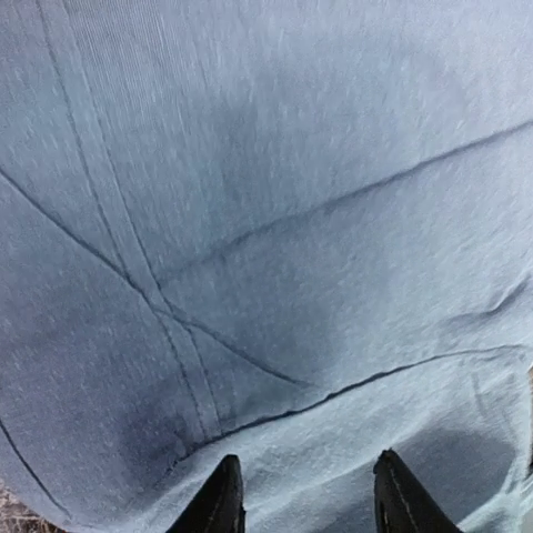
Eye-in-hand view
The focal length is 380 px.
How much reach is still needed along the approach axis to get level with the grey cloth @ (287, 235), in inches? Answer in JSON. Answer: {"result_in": 1.3}
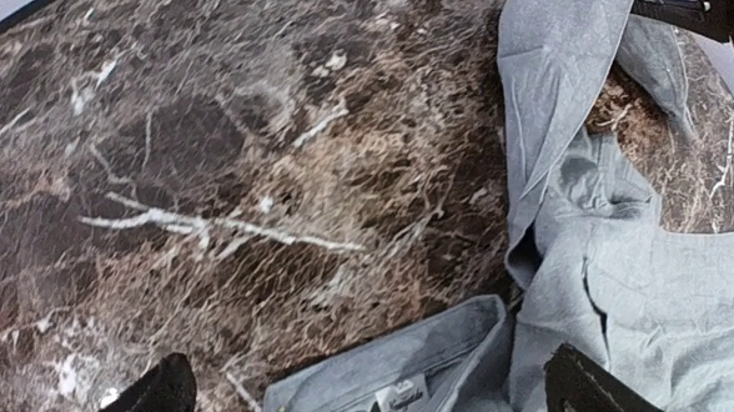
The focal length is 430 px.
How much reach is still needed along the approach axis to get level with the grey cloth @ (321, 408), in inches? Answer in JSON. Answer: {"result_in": 2.5}
